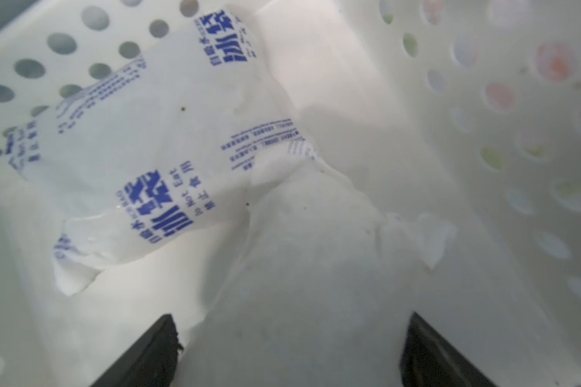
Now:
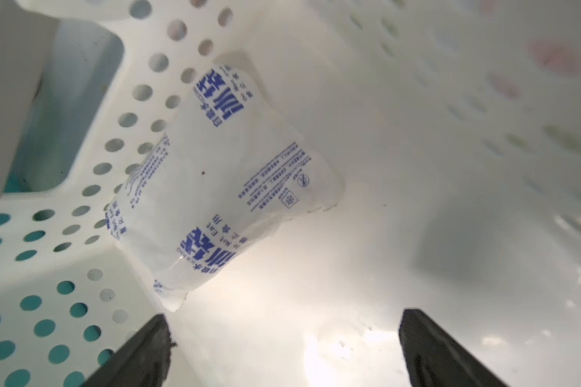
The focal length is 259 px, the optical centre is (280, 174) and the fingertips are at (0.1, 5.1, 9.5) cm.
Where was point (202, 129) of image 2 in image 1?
[194, 63]
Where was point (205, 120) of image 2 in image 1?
[201, 55]
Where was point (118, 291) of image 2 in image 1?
out of view
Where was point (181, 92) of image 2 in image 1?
[175, 21]
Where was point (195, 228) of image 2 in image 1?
[153, 171]
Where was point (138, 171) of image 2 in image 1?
[84, 92]
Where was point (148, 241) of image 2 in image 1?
[72, 176]
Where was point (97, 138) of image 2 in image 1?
[43, 21]
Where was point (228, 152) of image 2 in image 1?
[221, 97]
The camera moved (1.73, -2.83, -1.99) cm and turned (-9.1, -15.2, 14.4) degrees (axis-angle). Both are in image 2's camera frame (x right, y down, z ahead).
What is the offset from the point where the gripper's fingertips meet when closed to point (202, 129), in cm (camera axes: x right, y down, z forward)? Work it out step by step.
Same point in image 1: (194, 63)
Lens distortion: small
Corrected for the turn = (194, 63) rotated by (9.1, 15.2, -14.4) degrees = (232, 38)
Disparity in y = 38 - 129 = -91 px
Pixels from centre = 38 - 174 = -136 px
Depth = (focal length * move down - pixels from centre * move ahead) / disparity = (259 * (-2.83) - (-136) * (-1.99)) / (-91) = (-732.97 - 270.64) / (-91) = -1003.61 / (-91) = 11.0 cm
Right of the camera = (x - centre x) * depth / focal length = (202 - 280) * 11.0 / 259 = -3.3 cm
Down from the camera = (y - centre y) * depth / focal length = (129 - 174) * 11.0 / 259 = -1.9 cm
From the fingertips = (right, down, depth) - fingertips = (-3.3, -1.9, 11.0) - (0.1, 5.1, 9.5) = (-3.4, -7.0, 1.5) cm
Between the fingers? no
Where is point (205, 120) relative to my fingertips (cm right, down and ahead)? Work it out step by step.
Same point in image 1: (201, 55)
Lens distortion: small
Corrected for the turn = (201, 55) rotated by (9.1, 15.2, -14.4) degrees = (236, 27)
Disparity in y = 27 - 120 = -93 px
Pixels from centre = 27 - 174 = -147 px
Depth = (focal length * move down - pixels from centre * move ahead) / disparity = (259 * (-2.83) - (-147) * (-1.99)) / (-93) = (-732.97 - 292.53) / (-93) = -1025.5 / (-93) = 11.0 cm
Right of the camera = (x - centre x) * depth / focal length = (205 - 280) * 11.0 / 259 = -3.2 cm
Down from the camera = (y - centre y) * depth / focal length = (120 - 174) * 11.0 / 259 = -2.3 cm
From the fingertips = (right, down, depth) - fingertips = (-3.2, -2.3, 11.0) - (0.1, 5.1, 9.5) = (-3.3, -7.4, 1.5) cm
Between the fingers? no
